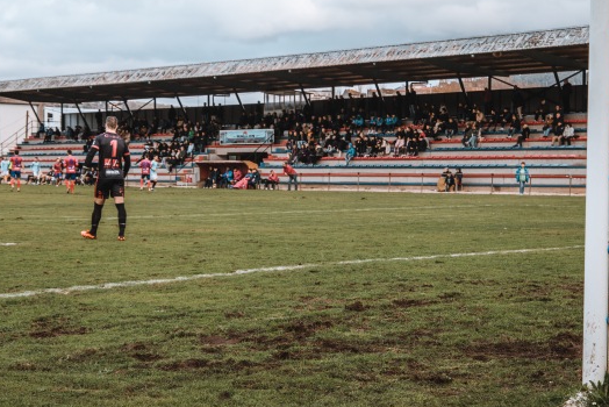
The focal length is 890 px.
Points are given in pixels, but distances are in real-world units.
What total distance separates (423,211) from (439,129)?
23.9 metres

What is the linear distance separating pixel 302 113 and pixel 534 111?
14898 mm

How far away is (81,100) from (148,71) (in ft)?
43.5

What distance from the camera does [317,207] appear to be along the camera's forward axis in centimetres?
2538

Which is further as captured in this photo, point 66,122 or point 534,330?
point 66,122

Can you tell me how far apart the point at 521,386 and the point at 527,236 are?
1025 cm

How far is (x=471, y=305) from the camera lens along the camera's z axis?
752cm

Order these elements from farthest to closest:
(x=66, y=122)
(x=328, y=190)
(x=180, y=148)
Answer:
(x=66, y=122), (x=180, y=148), (x=328, y=190)

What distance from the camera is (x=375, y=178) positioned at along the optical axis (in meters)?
44.7

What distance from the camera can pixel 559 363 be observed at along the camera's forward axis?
533 cm

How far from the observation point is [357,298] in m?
8.00

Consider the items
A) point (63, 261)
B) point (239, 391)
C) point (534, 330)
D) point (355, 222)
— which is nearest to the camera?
point (239, 391)

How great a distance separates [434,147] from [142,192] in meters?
15.7

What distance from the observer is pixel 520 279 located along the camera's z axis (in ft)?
30.0

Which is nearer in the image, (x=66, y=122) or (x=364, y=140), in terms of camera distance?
(x=364, y=140)

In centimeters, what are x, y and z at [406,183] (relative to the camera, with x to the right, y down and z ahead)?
(494, -99, 4349)

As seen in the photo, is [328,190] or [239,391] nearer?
[239,391]

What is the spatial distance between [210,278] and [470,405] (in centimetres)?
517

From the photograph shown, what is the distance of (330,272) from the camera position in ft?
32.2

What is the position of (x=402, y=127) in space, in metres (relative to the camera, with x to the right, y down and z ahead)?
(5.27, -4.08, 48.03)

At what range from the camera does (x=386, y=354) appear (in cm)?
562

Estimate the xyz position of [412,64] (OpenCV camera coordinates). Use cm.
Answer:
(542, -700, 4516)

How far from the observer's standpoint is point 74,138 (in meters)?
65.3
